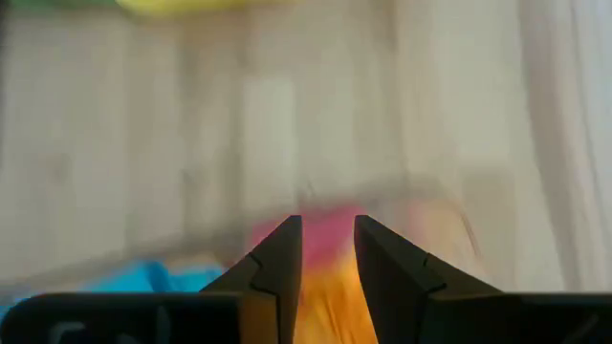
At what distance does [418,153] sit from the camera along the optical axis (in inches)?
10.15

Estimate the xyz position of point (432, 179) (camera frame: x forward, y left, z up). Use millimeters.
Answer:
(257, -106, -5)

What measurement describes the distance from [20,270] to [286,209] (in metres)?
0.210

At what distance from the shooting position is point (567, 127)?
265 millimetres

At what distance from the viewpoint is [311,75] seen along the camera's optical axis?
259 millimetres

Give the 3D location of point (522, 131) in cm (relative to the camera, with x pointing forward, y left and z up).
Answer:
(26.3, -18.7, 3.6)

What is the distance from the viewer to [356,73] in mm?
261

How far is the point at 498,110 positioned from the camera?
26.4 cm

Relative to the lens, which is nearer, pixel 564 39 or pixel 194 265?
pixel 194 265

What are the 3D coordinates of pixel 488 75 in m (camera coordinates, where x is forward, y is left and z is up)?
(0.266, -0.159, 0.084)

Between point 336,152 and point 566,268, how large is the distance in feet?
0.705

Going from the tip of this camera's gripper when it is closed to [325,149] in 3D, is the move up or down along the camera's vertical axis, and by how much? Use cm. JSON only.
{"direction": "up", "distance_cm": 3.8}

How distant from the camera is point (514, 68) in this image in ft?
0.877

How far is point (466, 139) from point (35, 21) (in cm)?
37.0

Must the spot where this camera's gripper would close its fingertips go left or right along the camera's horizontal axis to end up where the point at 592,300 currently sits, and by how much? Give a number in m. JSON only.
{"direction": "right", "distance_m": 0.023}

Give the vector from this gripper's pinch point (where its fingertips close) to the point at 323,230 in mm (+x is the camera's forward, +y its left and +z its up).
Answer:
(140, -5, -27)

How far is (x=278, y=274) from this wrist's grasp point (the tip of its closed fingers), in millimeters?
47

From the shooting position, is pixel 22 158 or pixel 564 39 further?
pixel 564 39

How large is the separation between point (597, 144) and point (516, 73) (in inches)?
3.63

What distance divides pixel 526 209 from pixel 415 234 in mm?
98

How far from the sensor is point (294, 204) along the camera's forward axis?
0.821 feet

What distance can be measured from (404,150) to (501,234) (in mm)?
106

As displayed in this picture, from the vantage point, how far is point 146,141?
0.249m

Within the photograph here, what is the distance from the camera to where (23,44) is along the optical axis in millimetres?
251
